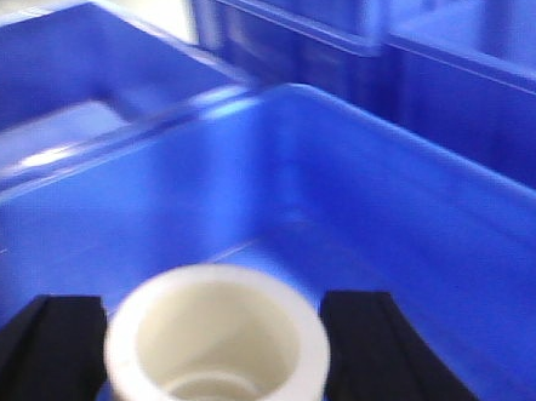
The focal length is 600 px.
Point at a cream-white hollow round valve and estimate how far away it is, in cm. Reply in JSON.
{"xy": [218, 364], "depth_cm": 12.0}
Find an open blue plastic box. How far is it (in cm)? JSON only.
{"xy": [435, 224], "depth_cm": 46.8}
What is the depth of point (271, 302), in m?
0.11
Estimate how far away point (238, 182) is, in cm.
57.7
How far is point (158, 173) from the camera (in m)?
0.53
